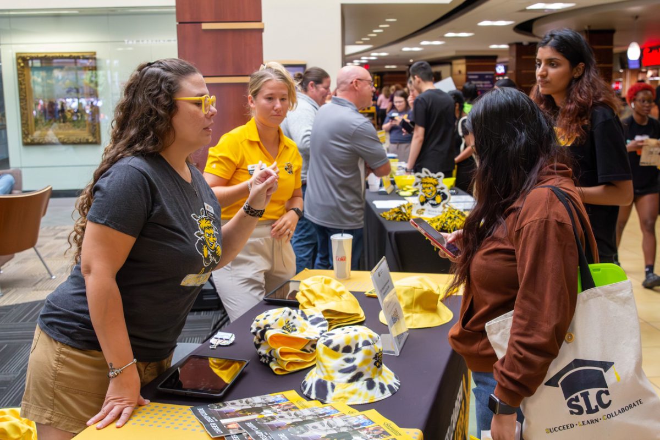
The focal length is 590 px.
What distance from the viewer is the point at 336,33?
7754 millimetres

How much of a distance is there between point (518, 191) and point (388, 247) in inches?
87.6

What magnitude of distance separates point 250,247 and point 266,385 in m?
1.04

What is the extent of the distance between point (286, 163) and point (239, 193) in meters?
0.33

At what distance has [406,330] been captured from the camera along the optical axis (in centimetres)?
182

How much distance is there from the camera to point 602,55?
42.0ft

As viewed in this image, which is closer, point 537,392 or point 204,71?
point 537,392

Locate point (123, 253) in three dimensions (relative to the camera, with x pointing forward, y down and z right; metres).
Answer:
(1.36, 0.08, -0.48)

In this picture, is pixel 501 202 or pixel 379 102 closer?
pixel 501 202

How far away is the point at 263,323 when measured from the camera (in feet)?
5.34

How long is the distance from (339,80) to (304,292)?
192cm

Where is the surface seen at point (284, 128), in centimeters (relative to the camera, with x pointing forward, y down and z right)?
(438, -68, -34)

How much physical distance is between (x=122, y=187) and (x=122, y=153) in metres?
0.13

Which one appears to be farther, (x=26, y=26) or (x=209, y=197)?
(x=26, y=26)

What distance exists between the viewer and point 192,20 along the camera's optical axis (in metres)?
3.47

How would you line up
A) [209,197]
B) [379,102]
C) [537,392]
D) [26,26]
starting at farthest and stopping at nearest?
[379,102] → [26,26] → [209,197] → [537,392]

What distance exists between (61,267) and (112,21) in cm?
316

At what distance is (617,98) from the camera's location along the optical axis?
2.29 metres

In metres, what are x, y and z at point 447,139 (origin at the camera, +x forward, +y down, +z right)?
(5.20, -0.71, 1.04)

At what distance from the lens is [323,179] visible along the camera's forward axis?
11.8ft

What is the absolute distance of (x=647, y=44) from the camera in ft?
52.0

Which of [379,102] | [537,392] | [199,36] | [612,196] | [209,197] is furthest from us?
[379,102]

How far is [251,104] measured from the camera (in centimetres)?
258
